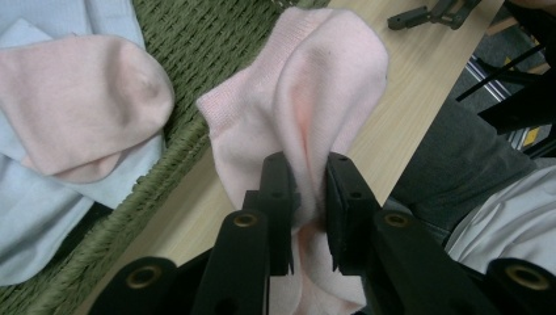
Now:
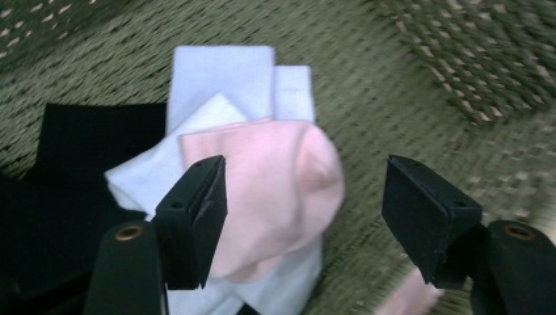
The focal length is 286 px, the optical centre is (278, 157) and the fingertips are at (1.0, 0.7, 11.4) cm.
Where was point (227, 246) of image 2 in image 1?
[53, 148]
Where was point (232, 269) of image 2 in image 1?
[62, 168]
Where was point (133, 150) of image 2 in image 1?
out of view
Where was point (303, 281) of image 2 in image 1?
[144, 173]
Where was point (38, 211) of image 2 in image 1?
out of view
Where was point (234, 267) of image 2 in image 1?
[63, 165]
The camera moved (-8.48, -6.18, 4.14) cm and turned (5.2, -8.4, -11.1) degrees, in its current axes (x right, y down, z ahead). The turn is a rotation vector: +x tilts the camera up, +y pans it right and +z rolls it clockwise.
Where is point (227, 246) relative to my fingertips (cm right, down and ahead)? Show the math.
Match in image 1: (53, 148)
Lens distortion: small
Corrected for the turn = (53, 148) rotated by (-5.2, 8.4, 11.1) degrees = (118, 138)
Shift in x = 118 − 227 = -109 px
Pixels from centre = 118 − 278 = -160 px
Depth = (focal length × move right − pixels from centre × move ahead) ÷ shift = (286 × (-8.48) − (-160) × 4.14) ÷ (-109) = (-2425.28 − (-662.4)) ÷ (-109) = -1762.88 ÷ (-109) = 16.2 cm
Right of the camera = (x − centre x) × depth ÷ focal length = (227 − 278) × 16.2 ÷ 286 = -2.9 cm
Down from the camera = (y − centre y) × depth ÷ focal length = (246 − 157) × 16.2 ÷ 286 = 5.0 cm
Offset = (right, down, depth) − fingertips = (-2.9, 5.0, 16.2) − (1.0, 0.7, 11.4) = (-3.9, 4.3, 4.8) cm
If I closed now, would that point be between the fingertips? no
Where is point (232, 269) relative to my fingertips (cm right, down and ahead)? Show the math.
Match in image 1: (62, 168)
Lens distortion: small
Corrected for the turn = (62, 168) rotated by (-5.2, 8.4, 11.1) degrees = (121, 157)
Shift in y = 157 − 269 = -112 px
Pixels from centre = 157 − 157 = 0 px
Depth = (focal length × move down − pixels from centre × move ahead) ÷ shift = (286 × (-6.18) − 0 × 4.14) ÷ (-112) = (-1767.48 − 0) ÷ (-112) = -1767.48 ÷ (-112) = 15.8 cm
Right of the camera = (x − centre x) × depth ÷ focal length = (232 − 278) × 15.8 ÷ 286 = -2.5 cm
Down from the camera = (y − centre y) × depth ÷ focal length = (269 − 157) × 15.8 ÷ 286 = 6.2 cm
Offset = (right, down, depth) − fingertips = (-2.5, 6.2, 15.8) − (1.0, 0.7, 11.4) = (-3.5, 5.5, 4.4) cm
If I closed now, would that point be between the fingertips? no
